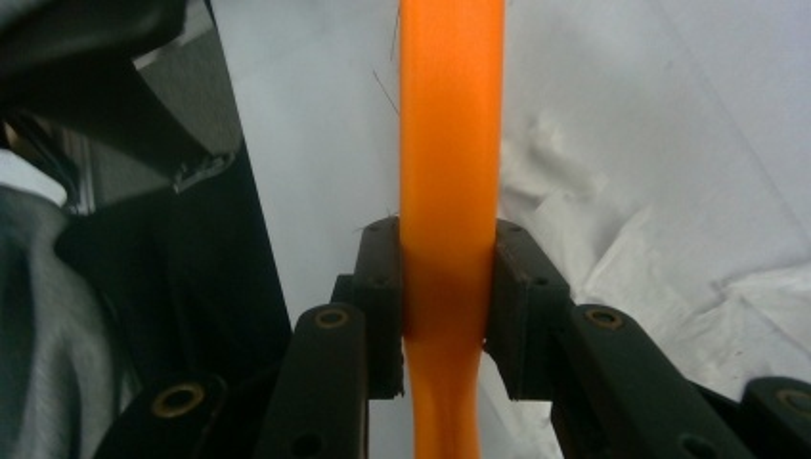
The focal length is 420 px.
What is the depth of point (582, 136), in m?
0.173
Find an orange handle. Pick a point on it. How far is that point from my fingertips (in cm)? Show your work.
Where the fingertips would meet: pixel (437, 253), depth ≈ 11.2 cm
Orange handle: pixel (452, 52), depth ≈ 8.1 cm
Ahead = object depth - fingertip depth = 8.1 - 11.2 = -3.1 cm
Right of the fingertips ≈ 0.1 cm
Down from the fingertips ≈ -4.1 cm
Total distance = sqrt(ahead^2 + right^2 + down^2) = sqrt((-3.1)^2 + 0.1^2 + (-4.1)^2) = 5.1 cm
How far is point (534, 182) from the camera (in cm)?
17.4
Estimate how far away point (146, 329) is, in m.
0.283
